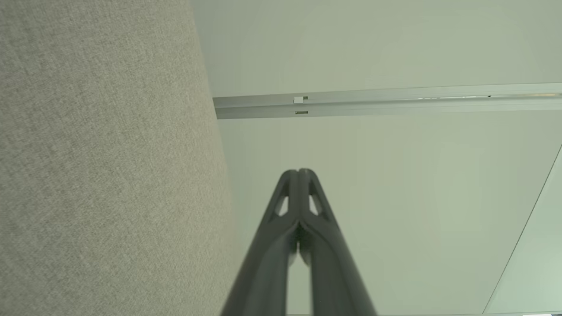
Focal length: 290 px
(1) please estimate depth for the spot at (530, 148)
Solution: 75.5 centimeters.
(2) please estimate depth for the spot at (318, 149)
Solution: 84.7 centimeters.
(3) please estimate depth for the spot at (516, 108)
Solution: 70.0 centimeters.
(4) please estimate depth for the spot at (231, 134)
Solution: 85.6 centimeters.
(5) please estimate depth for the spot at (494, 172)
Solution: 80.1 centimeters.
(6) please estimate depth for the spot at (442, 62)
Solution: 68.0 centimeters.
